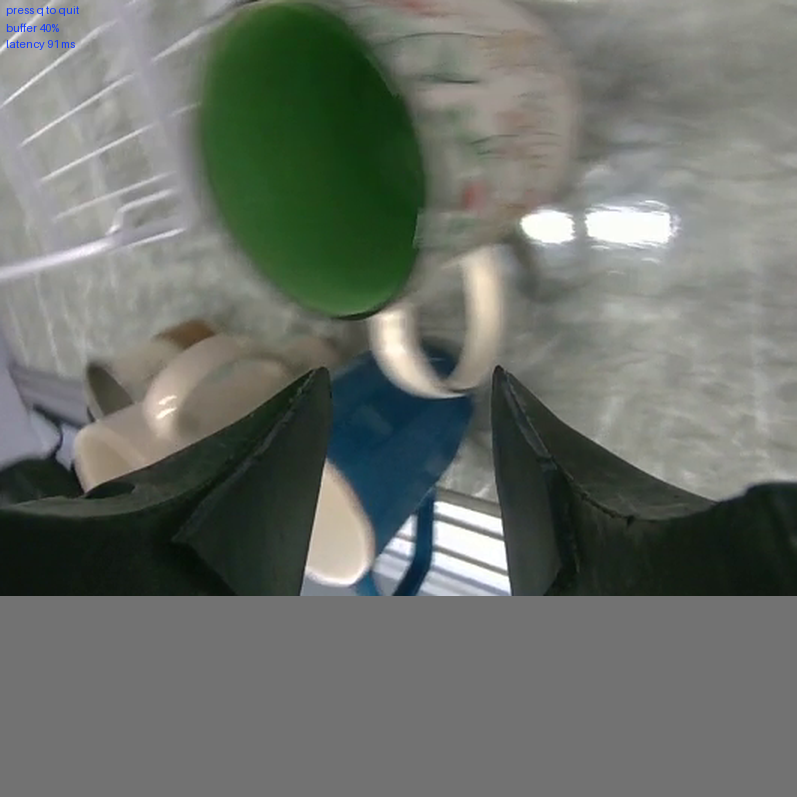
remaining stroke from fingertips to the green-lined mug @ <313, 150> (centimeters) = 12.9
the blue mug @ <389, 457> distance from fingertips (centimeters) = 11.6
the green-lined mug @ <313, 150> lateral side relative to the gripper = left
